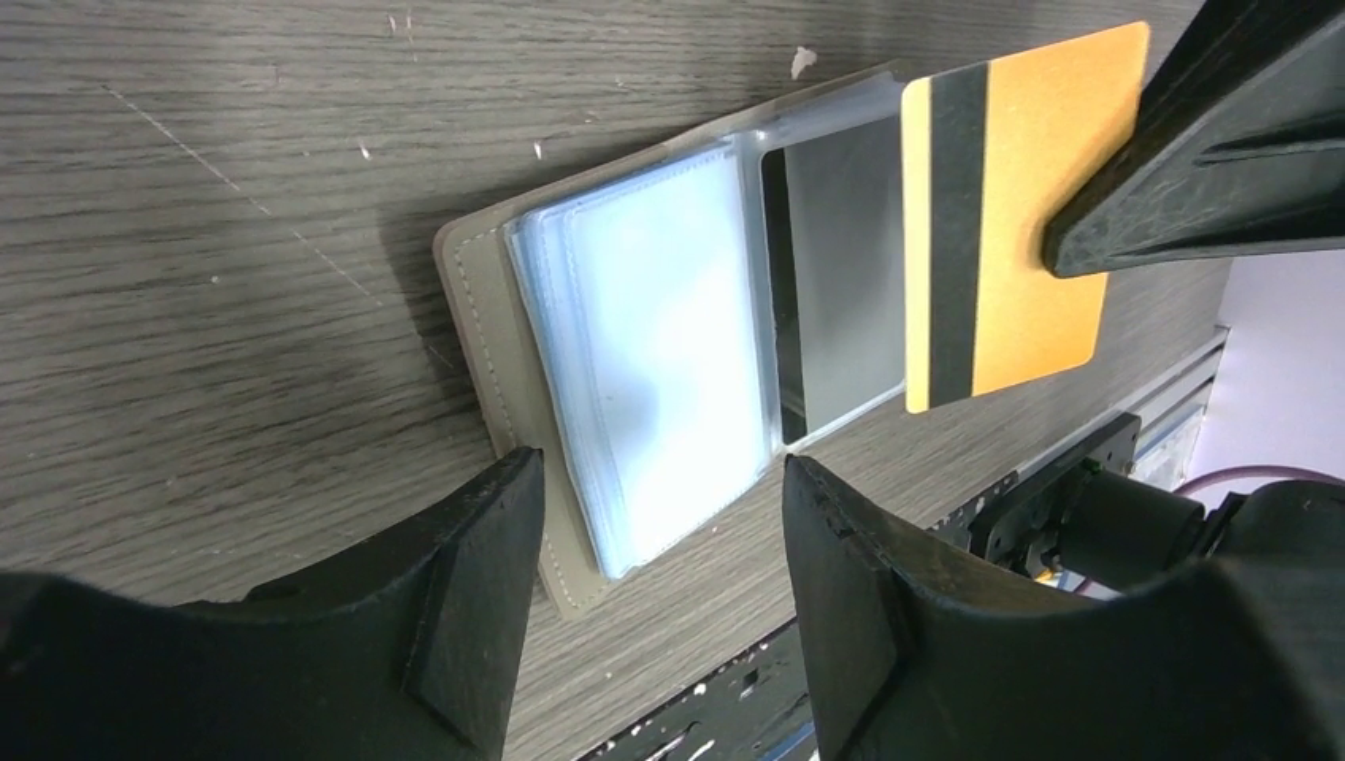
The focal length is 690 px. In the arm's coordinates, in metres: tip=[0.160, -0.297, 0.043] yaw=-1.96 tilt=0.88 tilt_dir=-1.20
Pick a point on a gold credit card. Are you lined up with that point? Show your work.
Gold credit card: pixel (1015, 122)
Going straight down, the gripper lands at: (639, 456)
Offset right in the image ≈ 0.068 m
Offset up in the image ≈ 0.071 m
Image right, in the arm's axes = (cos(yaw), sin(yaw)) = (cos(-1.96), sin(-1.96)) = (-0.379, -0.925)
Image up, in the arm's axes = (-sin(yaw), cos(yaw)) = (0.925, -0.379)
Move = offset right × image right + offset up × image up = 0.068 × (-0.379, -0.925) + 0.071 × (0.925, -0.379) = (0.040, -0.090) m
New position = tip + move = (0.160, -0.297) + (0.040, -0.090) = (0.200, -0.387) m
Distance to move = √(0.040² + (-0.090)²) = 0.098 m
Lined up (within 0.02 m)? 0.098 ≥ 0.02, so no
